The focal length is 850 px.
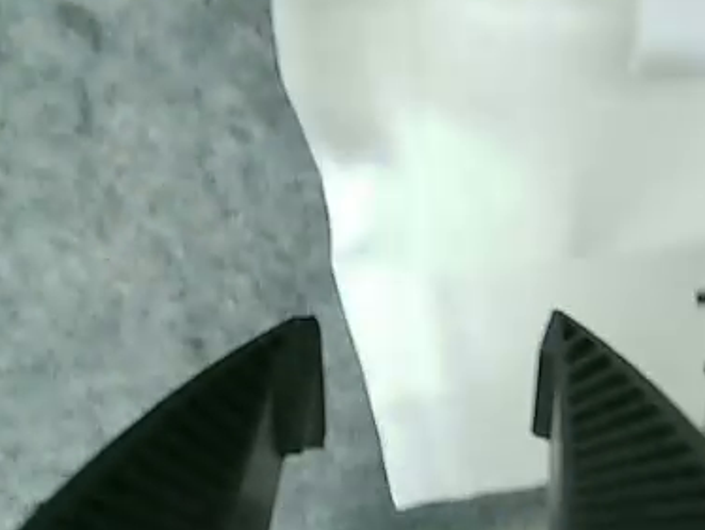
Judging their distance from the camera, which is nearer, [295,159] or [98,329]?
[295,159]

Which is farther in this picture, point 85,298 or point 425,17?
point 85,298

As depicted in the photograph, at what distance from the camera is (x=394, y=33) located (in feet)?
0.430

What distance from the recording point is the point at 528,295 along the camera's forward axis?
17.2cm

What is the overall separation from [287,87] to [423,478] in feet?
0.385

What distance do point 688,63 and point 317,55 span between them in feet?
0.198

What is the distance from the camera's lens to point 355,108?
0.462ft

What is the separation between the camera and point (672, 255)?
16.6 cm

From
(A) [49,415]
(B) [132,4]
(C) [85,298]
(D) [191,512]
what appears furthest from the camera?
(A) [49,415]

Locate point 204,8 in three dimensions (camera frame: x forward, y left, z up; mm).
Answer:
(128, 23, 39)

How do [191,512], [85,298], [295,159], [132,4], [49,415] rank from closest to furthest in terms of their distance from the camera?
[191,512], [132,4], [295,159], [85,298], [49,415]

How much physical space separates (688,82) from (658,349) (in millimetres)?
67

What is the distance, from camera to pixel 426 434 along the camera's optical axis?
20.5 cm

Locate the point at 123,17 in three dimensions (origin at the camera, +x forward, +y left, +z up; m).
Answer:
(0.128, 0.035, 0.038)

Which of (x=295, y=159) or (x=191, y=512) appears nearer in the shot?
(x=191, y=512)

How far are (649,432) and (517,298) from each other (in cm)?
7.1

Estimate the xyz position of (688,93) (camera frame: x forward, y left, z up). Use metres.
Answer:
(0.141, -0.057, 0.029)

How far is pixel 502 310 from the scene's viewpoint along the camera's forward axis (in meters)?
0.175

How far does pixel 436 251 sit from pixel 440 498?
0.288ft

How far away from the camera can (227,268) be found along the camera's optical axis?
0.542ft

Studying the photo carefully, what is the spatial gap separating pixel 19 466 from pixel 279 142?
0.372 feet

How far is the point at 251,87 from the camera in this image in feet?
0.451

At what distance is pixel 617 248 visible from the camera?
0.539 ft
